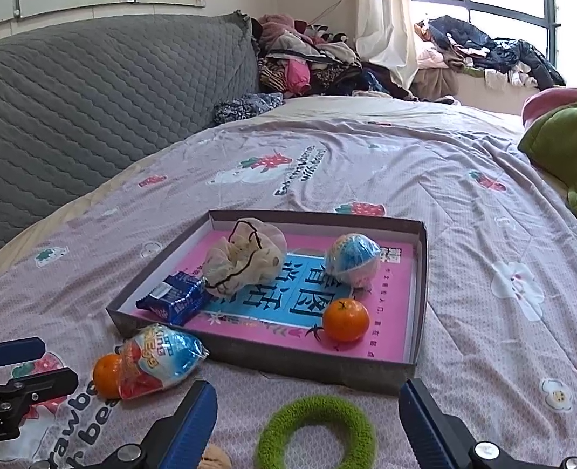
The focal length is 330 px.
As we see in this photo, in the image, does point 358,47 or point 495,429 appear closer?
point 495,429

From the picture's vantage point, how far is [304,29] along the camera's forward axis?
1968mm

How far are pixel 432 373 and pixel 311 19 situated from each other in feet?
9.364

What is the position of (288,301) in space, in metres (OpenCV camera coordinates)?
(0.000, 0.066, 0.322)

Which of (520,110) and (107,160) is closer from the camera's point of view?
(107,160)

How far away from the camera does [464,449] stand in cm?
6.5

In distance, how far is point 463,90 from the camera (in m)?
2.286

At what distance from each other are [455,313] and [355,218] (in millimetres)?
179

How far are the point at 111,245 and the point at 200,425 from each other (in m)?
0.475

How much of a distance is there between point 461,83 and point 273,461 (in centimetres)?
290.1

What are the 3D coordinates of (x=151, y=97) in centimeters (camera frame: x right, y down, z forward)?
(-49.8, -52.2, 107.6)

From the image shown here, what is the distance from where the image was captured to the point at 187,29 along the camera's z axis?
1257mm

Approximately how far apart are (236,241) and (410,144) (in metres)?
0.551

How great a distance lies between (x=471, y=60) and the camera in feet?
7.183

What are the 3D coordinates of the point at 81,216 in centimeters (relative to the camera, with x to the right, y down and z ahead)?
(-45.8, -6.2, 63.6)

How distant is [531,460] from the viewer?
0.448 ft

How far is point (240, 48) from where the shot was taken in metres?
1.605

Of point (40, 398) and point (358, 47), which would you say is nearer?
point (40, 398)

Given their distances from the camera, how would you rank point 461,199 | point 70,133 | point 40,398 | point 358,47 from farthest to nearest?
point 358,47, point 70,133, point 461,199, point 40,398

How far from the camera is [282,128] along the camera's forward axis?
973 mm

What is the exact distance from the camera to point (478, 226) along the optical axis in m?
0.409

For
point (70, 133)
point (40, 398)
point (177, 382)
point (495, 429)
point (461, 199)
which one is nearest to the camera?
point (40, 398)

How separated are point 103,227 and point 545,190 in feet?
2.663
